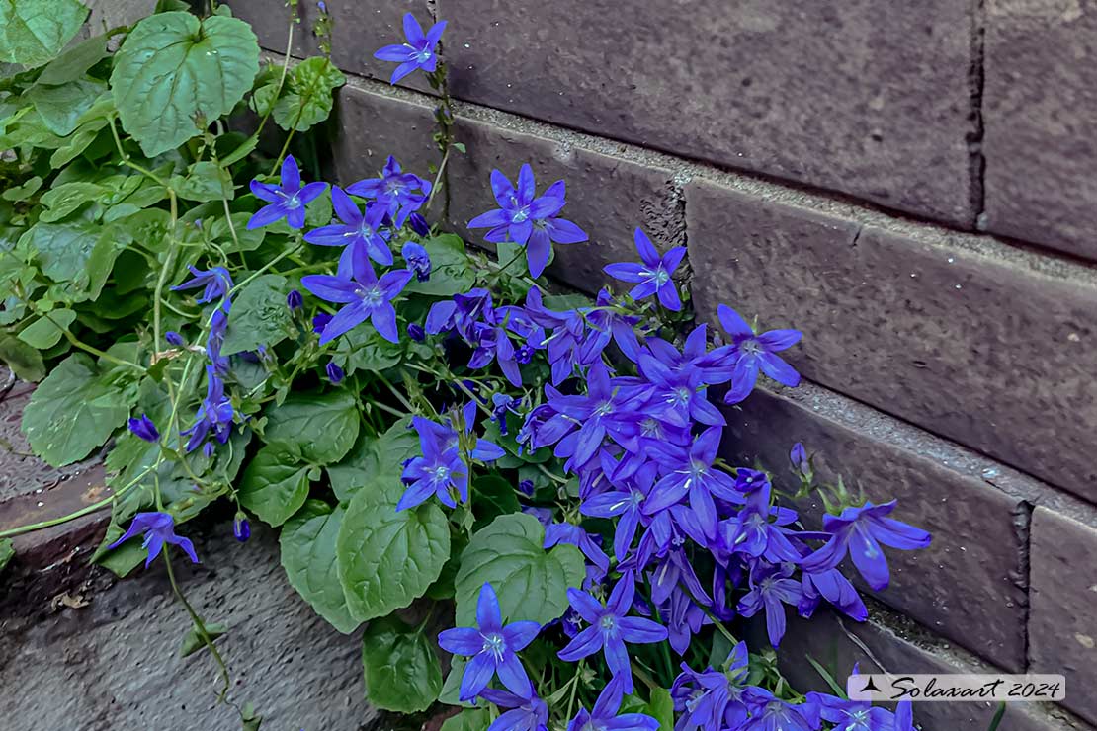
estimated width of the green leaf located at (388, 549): 41 millimetres
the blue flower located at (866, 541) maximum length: 38 millimetres
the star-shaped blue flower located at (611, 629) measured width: 38 millimetres
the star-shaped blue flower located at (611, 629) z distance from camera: 456 millimetres
